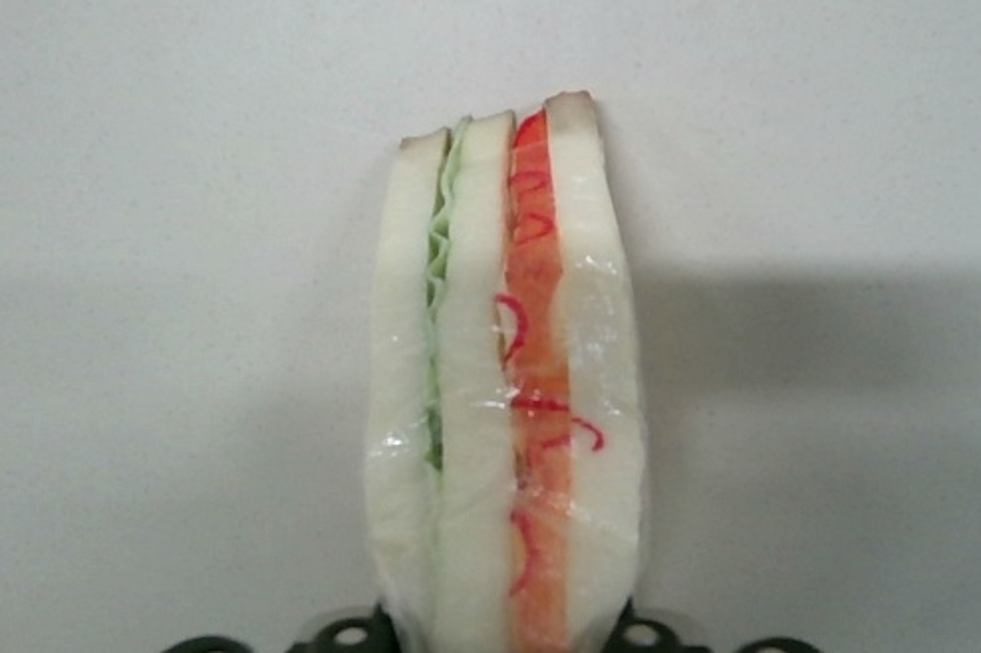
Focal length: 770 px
fingertip-to-sandwich near (x=507, y=435) distance (centimetres) = 5.0
